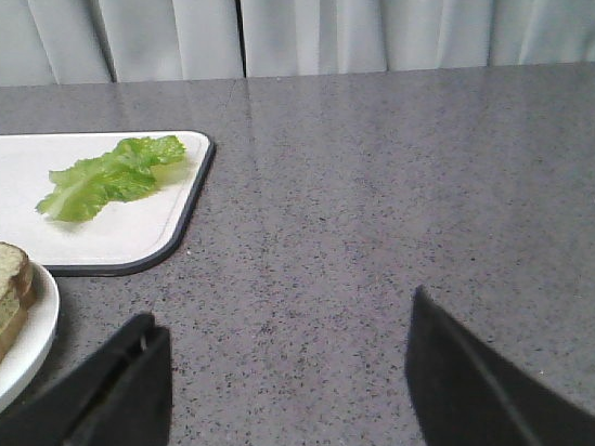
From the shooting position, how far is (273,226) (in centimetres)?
46.0

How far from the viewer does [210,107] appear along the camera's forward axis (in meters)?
0.683

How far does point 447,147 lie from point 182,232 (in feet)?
0.948

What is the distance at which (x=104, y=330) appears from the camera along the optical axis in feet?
1.216

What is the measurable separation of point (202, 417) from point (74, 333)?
12.0 cm

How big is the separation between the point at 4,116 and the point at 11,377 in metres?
0.481

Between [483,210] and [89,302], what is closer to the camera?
[89,302]

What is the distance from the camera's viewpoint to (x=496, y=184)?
0.499 m

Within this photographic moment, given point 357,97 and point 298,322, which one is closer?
point 298,322

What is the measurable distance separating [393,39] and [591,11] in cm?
25.2

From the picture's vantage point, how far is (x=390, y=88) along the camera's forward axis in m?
0.703

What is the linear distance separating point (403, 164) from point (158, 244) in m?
0.255

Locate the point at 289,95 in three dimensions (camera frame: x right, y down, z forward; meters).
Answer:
(-0.010, -0.168, 0.700)

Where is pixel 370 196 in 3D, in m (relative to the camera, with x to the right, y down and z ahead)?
(0.067, -0.025, 0.493)

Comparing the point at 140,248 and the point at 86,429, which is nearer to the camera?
the point at 86,429

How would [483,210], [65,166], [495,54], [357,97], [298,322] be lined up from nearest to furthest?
1. [298,322]
2. [483,210]
3. [65,166]
4. [357,97]
5. [495,54]

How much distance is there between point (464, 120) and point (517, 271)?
0.261 metres

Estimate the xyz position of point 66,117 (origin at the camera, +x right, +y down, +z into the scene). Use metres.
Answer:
(-0.298, -0.136, 0.677)

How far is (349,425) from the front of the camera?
0.305m

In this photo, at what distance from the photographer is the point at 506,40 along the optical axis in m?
0.734

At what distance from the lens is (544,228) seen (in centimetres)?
44.3

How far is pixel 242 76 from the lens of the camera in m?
0.767

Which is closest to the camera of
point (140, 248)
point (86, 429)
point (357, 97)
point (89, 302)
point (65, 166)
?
point (86, 429)
